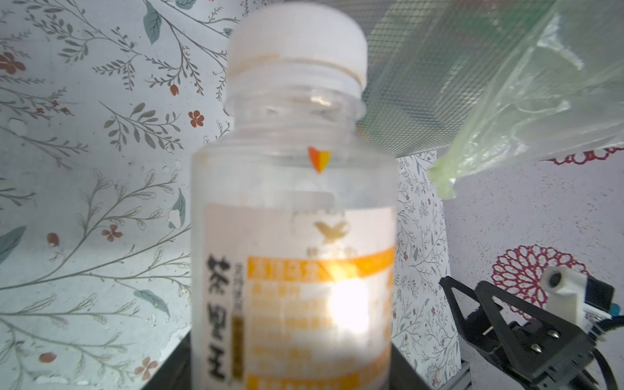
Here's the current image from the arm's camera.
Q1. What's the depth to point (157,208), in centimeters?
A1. 18.9 cm.

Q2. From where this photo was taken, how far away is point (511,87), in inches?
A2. 5.7 in.

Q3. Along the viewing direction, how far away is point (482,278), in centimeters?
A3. 68.0 cm.

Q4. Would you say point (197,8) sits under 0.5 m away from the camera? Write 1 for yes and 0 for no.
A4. 1

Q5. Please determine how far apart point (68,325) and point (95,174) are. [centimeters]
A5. 10.1 cm.

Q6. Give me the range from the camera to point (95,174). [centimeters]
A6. 16.1 cm.

